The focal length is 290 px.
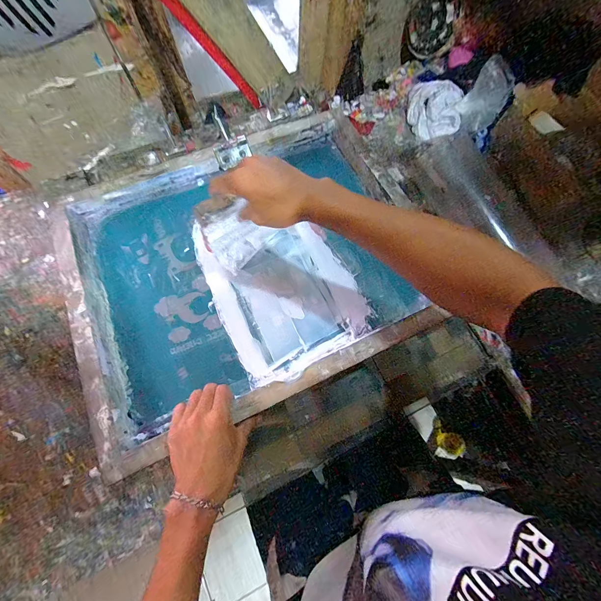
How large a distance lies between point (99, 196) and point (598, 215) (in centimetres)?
85.9

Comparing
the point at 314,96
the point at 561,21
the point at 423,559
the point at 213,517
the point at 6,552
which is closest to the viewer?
the point at 423,559

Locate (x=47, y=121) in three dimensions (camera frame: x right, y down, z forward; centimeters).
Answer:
(-44.9, -31.8, 51.4)

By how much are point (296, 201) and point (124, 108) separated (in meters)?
0.464

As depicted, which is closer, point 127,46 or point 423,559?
point 423,559

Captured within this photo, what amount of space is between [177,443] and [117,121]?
59.0cm

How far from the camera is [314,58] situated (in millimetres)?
732

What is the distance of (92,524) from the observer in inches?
15.58

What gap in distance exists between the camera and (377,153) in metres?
0.582

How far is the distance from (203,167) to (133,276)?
0.229 metres

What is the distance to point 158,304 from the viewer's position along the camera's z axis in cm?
45.6

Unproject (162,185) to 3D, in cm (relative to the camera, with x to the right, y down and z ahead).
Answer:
(-24.3, -20.2, 50.9)

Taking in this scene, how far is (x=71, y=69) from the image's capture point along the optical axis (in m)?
0.464

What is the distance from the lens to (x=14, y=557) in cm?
38.1

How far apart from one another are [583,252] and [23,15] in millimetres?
936

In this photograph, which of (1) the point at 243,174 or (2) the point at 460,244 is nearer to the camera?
(2) the point at 460,244

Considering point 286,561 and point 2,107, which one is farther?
point 2,107

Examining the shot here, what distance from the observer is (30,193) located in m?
0.532

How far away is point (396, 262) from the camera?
1.046 ft

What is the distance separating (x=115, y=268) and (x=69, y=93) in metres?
0.314

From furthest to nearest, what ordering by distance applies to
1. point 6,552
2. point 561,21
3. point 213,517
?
point 561,21 > point 6,552 > point 213,517

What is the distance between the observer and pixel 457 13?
552mm

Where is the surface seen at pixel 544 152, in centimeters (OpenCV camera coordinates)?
(45.8, -27.7, 54.2)
